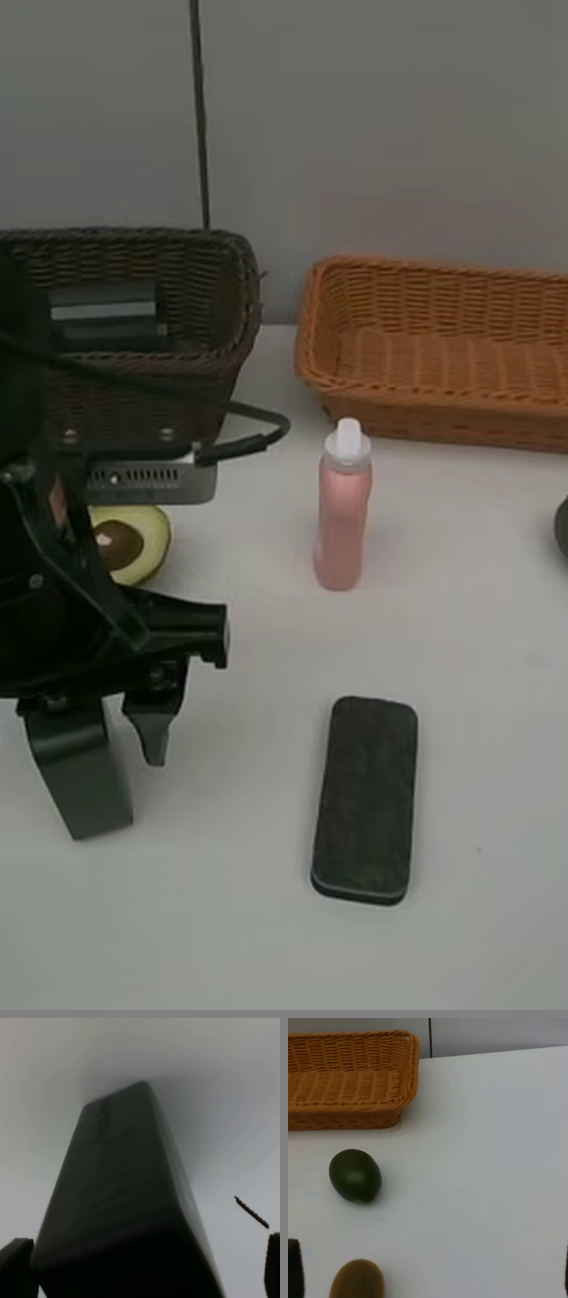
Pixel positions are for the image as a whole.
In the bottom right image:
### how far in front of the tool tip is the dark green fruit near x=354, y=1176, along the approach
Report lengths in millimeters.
Around 291mm

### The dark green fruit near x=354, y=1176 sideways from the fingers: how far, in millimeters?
81mm left

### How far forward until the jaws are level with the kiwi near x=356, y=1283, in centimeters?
Around 18.0cm

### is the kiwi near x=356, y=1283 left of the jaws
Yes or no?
Yes

